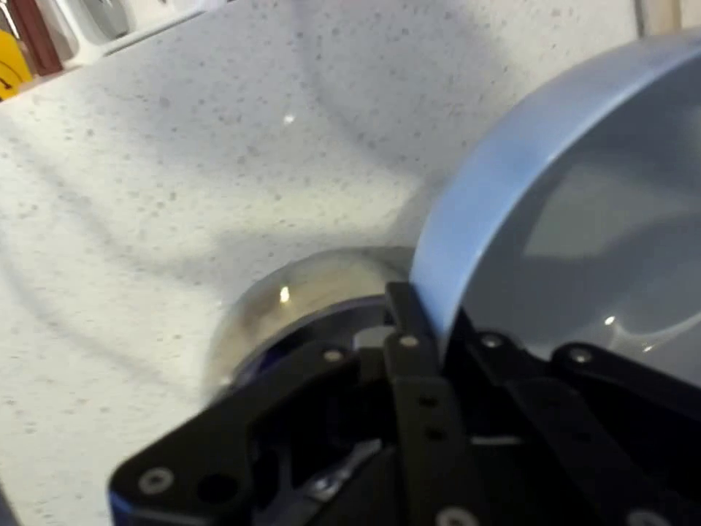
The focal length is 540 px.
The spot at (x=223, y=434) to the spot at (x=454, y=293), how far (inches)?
2.7 inches.

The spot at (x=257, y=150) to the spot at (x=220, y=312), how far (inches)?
3.9 inches.

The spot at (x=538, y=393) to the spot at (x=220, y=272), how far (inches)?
9.4 inches.

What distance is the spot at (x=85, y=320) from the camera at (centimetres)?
29.9 centimetres.

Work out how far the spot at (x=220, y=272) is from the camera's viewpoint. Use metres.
0.312 metres.

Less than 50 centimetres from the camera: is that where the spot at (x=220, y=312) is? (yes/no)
Yes.

